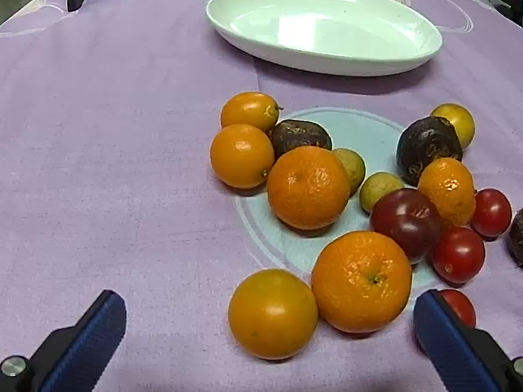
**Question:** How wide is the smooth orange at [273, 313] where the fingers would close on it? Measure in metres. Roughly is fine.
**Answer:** approximately 0.04 metres

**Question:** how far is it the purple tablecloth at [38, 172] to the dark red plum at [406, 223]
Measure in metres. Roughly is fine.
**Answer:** approximately 0.23 metres

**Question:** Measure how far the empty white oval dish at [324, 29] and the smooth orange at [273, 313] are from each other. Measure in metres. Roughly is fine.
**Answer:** approximately 0.34 metres

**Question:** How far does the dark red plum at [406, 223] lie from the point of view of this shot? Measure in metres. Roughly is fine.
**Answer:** approximately 0.16 metres

